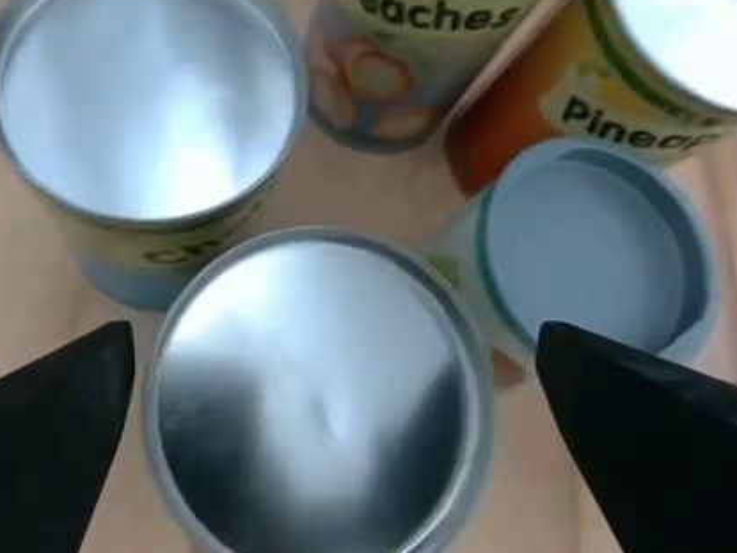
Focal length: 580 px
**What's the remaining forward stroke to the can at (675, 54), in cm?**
6.1

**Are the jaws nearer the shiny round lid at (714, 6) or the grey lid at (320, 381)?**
grey lid

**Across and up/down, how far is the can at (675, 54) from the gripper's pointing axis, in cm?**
right by 8.9 / up by 5.0

